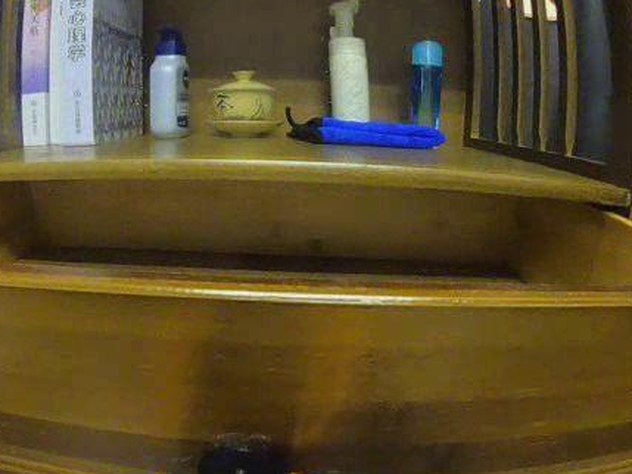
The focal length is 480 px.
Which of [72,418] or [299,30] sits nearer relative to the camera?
[72,418]

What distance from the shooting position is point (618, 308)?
0.140m

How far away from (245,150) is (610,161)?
0.286m

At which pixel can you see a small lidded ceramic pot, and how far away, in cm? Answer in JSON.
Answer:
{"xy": [242, 102], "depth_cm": 48.5}

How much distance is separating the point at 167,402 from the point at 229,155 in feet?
0.712

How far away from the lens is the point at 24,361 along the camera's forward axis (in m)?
0.129

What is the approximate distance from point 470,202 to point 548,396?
1.096 ft

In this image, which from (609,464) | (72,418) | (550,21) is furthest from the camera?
(550,21)

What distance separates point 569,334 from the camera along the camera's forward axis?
14.0 centimetres

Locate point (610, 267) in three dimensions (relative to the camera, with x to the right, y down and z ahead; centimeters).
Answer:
(21.3, 1.9, 29.8)

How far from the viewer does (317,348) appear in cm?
13.4

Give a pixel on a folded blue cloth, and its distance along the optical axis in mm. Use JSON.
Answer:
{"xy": [367, 133], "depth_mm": 462}

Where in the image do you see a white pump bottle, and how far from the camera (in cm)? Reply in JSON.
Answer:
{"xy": [348, 62], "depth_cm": 51.8}

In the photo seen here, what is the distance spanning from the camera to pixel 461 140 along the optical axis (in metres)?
0.639

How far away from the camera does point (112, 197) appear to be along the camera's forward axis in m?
0.437

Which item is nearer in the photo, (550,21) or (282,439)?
(282,439)

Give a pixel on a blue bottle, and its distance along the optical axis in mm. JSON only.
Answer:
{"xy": [425, 80], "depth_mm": 520}

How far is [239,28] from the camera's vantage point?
57.2 centimetres

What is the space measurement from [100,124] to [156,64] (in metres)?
0.100

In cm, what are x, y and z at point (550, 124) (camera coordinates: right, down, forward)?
(23.4, -12.9, 42.5)

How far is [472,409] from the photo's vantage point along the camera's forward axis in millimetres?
145

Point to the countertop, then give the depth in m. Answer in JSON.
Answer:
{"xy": [273, 164], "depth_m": 0.293}

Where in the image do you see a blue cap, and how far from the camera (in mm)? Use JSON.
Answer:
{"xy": [170, 43], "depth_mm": 454}
